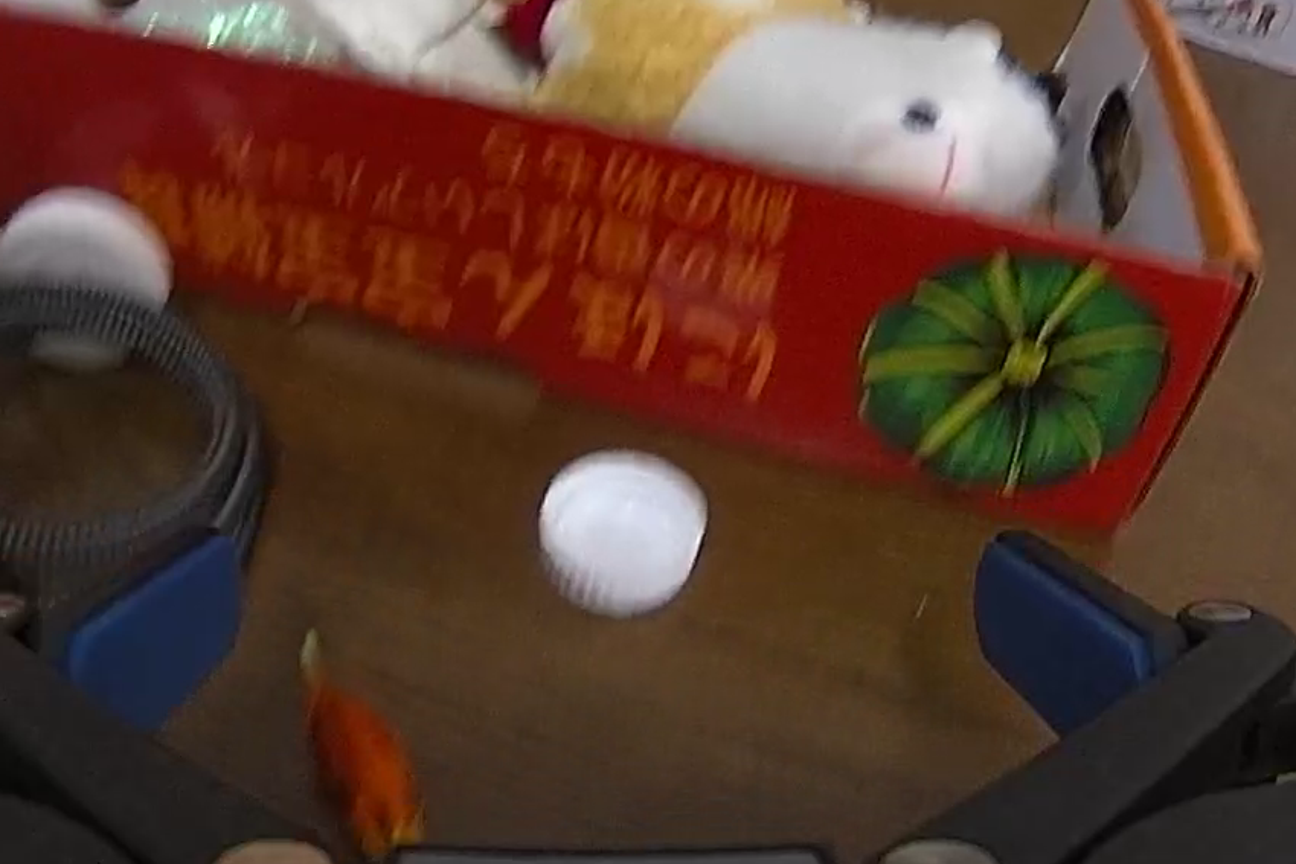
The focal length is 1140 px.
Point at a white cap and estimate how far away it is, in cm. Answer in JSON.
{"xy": [622, 515], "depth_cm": 20.7}
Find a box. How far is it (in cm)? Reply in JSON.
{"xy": [1011, 364], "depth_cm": 20.6}
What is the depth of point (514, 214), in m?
0.22
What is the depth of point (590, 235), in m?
0.22
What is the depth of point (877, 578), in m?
0.21
